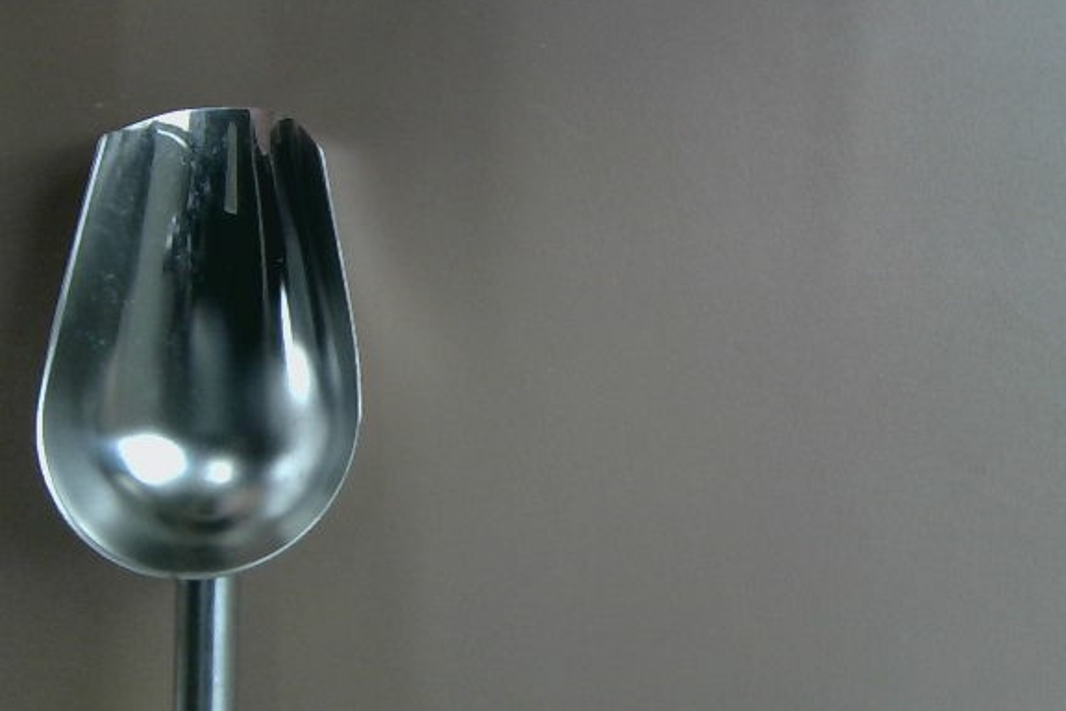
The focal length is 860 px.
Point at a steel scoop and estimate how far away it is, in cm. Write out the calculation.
Location: (195, 384)
Edges: (43, 379), (355, 439)
Apparent size = √((355 − 43)² + (439 − 379)²) = 318 px
True size ≈ 9.4 cm
Depth = focal length × true size / apparent size = 860 × 9.4 / 318 = 25.4 cm
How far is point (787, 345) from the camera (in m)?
0.307
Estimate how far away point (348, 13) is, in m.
0.284
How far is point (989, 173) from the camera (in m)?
0.304
